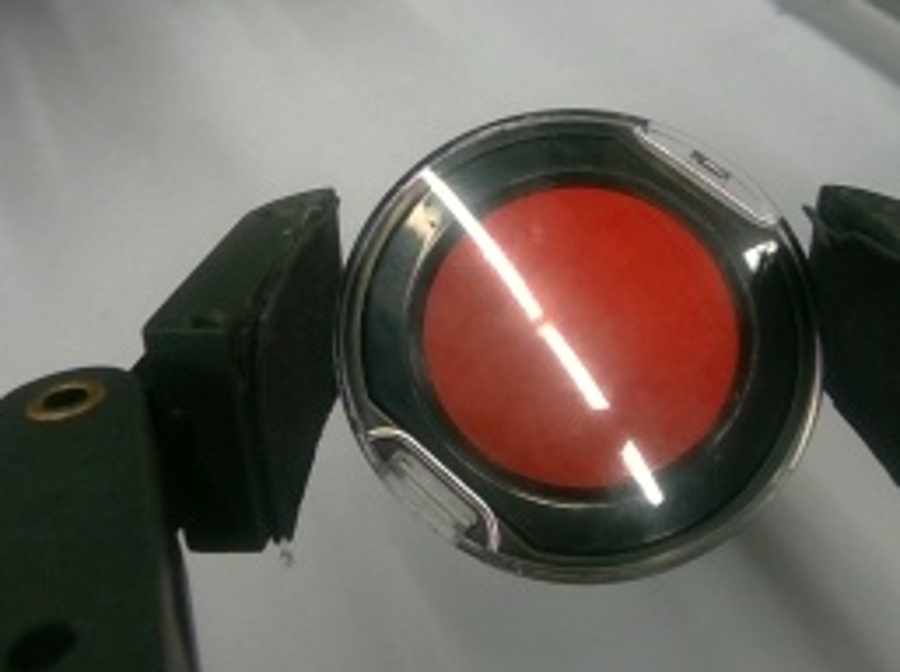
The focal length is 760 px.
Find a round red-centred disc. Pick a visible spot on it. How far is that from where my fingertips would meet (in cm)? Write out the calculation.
Where the fingertips would meet: at (580, 303), depth ≈ 11.2 cm
Round red-centred disc: at (579, 320), depth ≈ 8.5 cm
Forward = object depth - fingertip depth = 8.5 - 11.2 = -2.7 cm
Right of the fingertips ≈ -0.2 cm
Down from the fingertips ≈ 0.0 cm
Straight-line distance = sqrt(forward^2 + right^2 + down^2) = sqrt((-2.7)^2 + (-0.2)^2 + 0.0^2) = 2.7 cm
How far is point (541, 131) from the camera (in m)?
0.094
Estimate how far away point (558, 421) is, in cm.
8.1
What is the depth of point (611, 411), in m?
0.081
